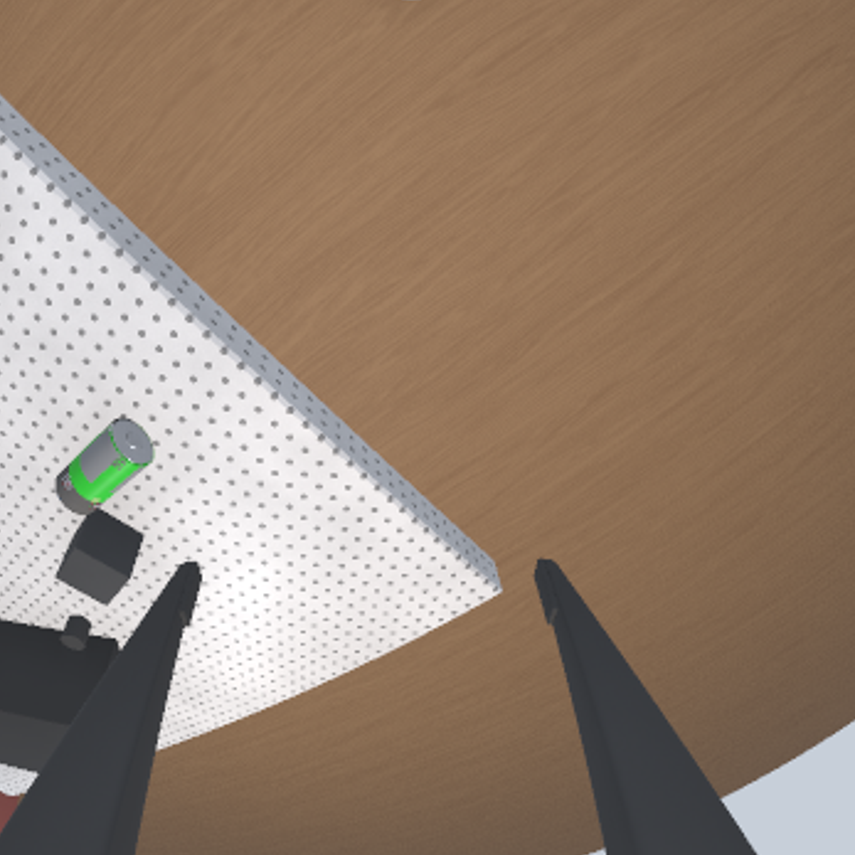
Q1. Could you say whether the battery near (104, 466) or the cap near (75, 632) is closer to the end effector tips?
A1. the battery

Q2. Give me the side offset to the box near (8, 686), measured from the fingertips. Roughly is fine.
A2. 235 mm to the left

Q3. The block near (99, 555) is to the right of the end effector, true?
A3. no

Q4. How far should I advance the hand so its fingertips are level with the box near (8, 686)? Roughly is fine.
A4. 80 mm

